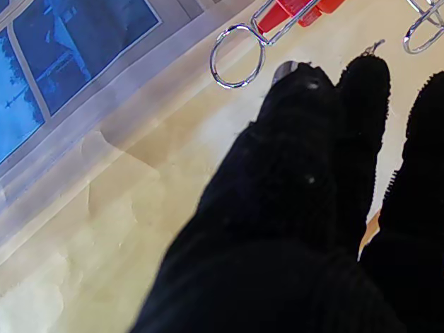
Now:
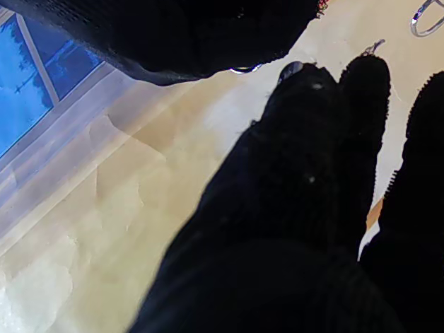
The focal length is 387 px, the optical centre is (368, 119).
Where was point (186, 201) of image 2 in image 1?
[179, 217]
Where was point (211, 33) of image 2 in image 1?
moved
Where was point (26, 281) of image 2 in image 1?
[15, 300]
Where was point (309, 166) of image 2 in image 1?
on the gripper
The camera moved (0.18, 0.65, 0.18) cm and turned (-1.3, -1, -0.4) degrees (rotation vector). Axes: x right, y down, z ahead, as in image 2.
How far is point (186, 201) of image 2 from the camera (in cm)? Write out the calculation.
Match in image 1: (179, 217)
Lens distortion: small
Corrected for the turn = (179, 217) rotated by (1.3, 1, 0.4) degrees = (188, 206)
Shift in y = 206 − 201 = 5 px, too small to triangulate
Depth ≈ 48.0 cm
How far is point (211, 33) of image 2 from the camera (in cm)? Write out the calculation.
Match in image 1: it moved, so can't triangulate
Depth ≈ 17.7 cm
